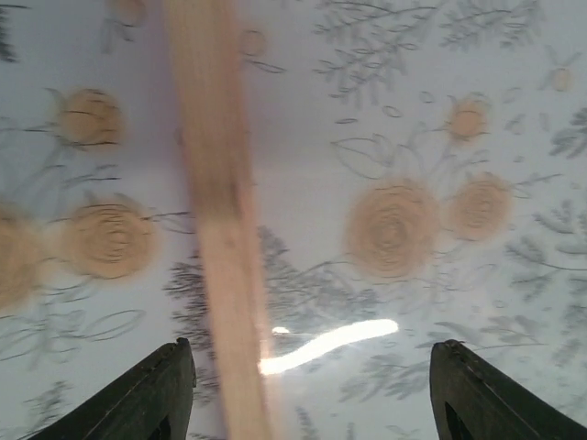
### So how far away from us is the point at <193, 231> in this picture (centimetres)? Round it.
Roughly 14cm

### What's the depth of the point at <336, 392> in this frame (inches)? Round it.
Roughly 7in

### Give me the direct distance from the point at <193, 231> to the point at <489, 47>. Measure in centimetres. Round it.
Roughly 13cm

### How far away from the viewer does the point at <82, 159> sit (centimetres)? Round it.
Roughly 13cm

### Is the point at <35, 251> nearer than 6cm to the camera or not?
No

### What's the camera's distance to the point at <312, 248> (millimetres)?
Roughly 153mm

